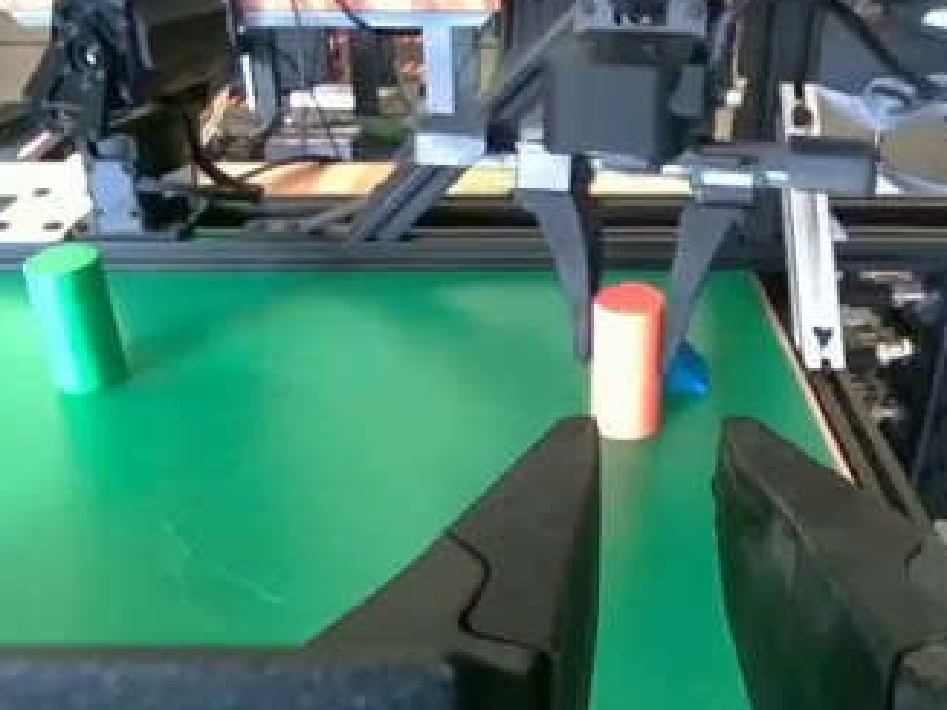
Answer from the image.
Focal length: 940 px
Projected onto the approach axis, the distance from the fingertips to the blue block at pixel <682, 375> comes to 294 mm.
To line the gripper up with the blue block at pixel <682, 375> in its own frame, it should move 35 mm to the right and 122 mm down.
